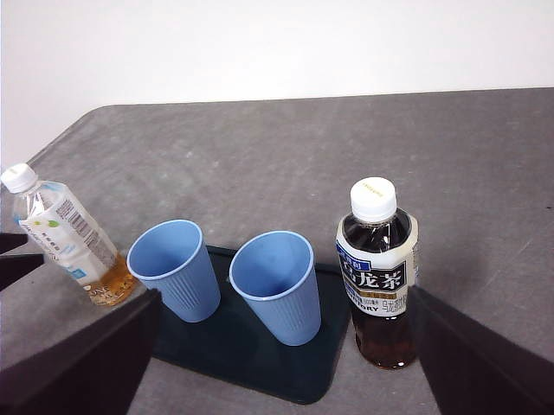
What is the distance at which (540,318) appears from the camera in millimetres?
381

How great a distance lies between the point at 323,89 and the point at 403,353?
555 mm

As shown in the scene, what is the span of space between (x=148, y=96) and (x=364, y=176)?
0.600m

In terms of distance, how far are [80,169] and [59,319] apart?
0.372 metres

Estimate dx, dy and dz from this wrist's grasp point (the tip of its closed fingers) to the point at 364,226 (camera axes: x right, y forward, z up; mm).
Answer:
(56, 151, 16)

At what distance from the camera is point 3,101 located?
105.2cm

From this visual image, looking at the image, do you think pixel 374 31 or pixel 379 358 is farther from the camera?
pixel 374 31

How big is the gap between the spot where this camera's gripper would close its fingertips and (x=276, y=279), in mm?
313

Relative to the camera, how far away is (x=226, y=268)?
0.516 m

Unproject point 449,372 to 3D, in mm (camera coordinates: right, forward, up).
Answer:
(40, 96, -41)

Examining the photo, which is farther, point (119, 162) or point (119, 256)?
point (119, 162)

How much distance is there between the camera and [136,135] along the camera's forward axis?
33.32 inches

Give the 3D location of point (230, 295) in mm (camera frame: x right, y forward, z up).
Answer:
(-66, 481, -110)

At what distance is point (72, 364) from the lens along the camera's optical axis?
0.079m

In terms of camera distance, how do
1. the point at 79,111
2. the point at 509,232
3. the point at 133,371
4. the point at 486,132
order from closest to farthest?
the point at 133,371, the point at 509,232, the point at 486,132, the point at 79,111

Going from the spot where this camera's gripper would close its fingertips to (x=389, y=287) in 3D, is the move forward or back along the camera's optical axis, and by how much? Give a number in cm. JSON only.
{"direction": "forward", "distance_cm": 16.5}

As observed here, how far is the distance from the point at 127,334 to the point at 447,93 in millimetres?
717

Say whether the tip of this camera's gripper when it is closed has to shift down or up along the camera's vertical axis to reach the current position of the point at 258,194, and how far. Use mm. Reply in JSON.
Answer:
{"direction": "up", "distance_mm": 49}

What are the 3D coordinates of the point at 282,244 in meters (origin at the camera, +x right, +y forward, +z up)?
(-0.001, 0.404, -0.040)

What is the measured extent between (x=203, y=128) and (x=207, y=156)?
109mm

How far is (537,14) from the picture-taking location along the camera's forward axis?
0.575m

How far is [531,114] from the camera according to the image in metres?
0.598

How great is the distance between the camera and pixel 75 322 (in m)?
0.509

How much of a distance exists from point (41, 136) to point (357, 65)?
30.30 inches

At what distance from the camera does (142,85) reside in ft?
2.988

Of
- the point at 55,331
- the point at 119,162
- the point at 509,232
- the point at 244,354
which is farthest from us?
the point at 119,162
